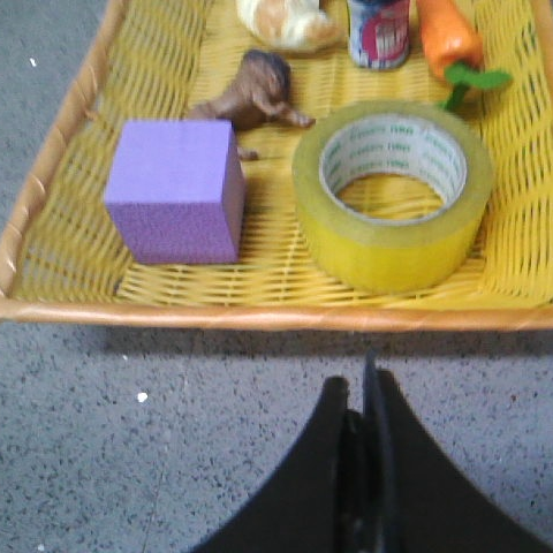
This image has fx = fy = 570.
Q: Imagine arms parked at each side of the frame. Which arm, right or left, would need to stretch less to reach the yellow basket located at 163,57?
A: left
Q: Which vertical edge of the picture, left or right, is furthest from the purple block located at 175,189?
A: right
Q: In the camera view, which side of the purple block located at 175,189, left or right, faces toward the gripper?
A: right
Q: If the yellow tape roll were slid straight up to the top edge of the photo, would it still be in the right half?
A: yes
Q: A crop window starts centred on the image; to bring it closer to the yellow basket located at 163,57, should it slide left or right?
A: left
